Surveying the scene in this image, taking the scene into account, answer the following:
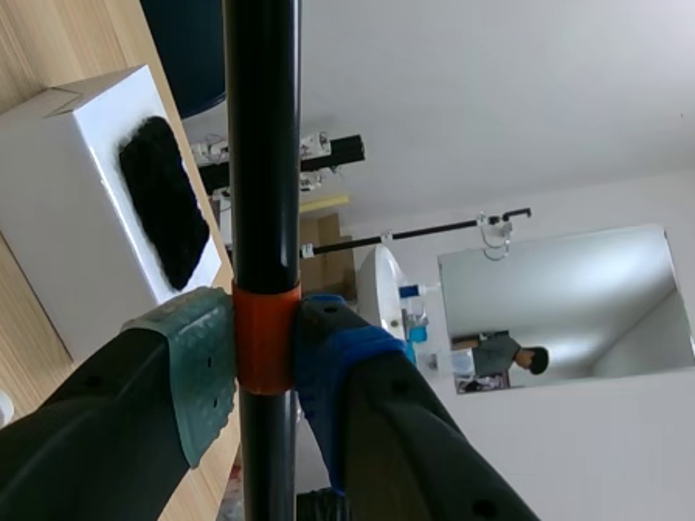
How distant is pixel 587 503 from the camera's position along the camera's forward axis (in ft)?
7.679

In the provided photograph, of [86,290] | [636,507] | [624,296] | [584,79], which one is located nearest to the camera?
[86,290]

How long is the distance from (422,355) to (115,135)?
232.6cm

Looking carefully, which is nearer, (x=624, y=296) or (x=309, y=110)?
(x=309, y=110)

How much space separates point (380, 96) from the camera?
1.965 metres

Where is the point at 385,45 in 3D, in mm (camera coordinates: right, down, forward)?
(106, -603, 1750)

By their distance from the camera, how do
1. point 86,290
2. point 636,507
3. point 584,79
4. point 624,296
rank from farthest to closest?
point 624,296 → point 636,507 → point 584,79 → point 86,290

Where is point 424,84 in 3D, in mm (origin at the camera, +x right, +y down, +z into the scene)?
(237, -545, 1931)

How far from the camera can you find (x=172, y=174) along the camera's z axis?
38.4 cm

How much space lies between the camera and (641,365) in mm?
2473

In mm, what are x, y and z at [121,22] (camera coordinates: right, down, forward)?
(-196, -207, 530)

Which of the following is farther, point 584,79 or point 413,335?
point 413,335

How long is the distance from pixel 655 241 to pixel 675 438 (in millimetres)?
801

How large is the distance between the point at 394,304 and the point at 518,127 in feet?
2.711

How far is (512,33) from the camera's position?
5.769 ft

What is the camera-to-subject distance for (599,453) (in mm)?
2392

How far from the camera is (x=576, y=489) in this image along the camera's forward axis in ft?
7.762

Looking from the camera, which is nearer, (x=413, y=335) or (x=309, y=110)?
(x=309, y=110)

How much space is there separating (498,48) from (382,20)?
376mm

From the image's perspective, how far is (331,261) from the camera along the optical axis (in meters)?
2.631

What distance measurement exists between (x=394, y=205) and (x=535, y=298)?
0.721 m

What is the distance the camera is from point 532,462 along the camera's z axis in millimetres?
2426

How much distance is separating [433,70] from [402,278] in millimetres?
1038
